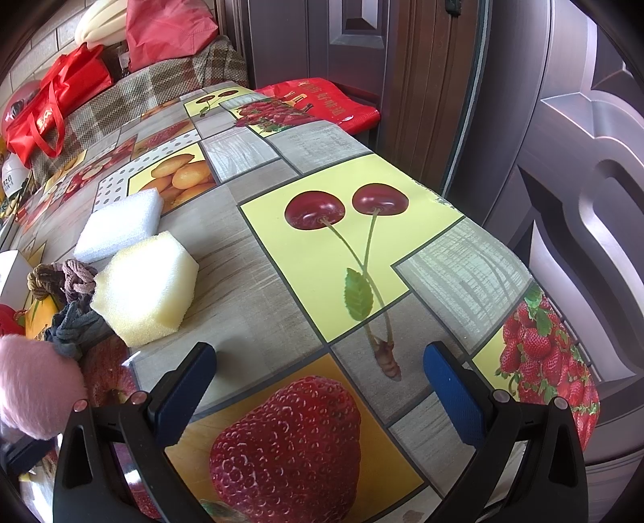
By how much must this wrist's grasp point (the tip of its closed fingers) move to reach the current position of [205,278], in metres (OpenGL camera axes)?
(-0.065, 0.033, -0.001)

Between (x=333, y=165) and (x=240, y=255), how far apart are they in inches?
4.03

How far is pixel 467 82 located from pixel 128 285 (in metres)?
0.327

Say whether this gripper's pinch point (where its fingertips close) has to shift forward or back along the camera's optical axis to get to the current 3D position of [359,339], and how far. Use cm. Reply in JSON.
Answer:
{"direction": "back", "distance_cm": 2.2}

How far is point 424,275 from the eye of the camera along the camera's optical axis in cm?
12.2

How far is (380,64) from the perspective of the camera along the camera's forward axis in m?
0.353

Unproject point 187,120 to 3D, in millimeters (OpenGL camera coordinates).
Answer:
(-196, 225, -280)

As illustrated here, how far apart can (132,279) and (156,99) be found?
614 millimetres

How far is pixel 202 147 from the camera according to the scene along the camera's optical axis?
8.62 inches

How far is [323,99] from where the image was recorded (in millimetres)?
489

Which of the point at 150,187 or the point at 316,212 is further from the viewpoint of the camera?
the point at 150,187

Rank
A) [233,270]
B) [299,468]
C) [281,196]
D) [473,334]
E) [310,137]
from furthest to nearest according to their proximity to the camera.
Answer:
1. [310,137]
2. [281,196]
3. [233,270]
4. [473,334]
5. [299,468]

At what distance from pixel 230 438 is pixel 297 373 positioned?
0.141 feet

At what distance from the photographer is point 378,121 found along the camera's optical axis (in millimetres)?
447

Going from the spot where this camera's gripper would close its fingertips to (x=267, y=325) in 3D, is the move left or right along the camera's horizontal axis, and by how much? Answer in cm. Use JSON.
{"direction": "left", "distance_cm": 2.5}

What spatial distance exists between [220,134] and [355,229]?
0.205 m

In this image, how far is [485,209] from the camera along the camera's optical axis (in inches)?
13.20

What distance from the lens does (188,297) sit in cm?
10.7

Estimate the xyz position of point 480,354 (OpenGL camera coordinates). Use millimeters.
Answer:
(76, -39, -95)

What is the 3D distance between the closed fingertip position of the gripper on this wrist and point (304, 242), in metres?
0.055

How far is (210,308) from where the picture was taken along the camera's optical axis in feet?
0.391

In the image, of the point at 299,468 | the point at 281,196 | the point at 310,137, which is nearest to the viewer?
the point at 299,468

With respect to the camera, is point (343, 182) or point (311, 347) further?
point (343, 182)

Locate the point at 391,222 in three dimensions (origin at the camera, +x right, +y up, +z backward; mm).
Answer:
(43, 30, -144)

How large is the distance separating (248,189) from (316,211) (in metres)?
0.057

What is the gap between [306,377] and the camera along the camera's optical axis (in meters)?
0.099
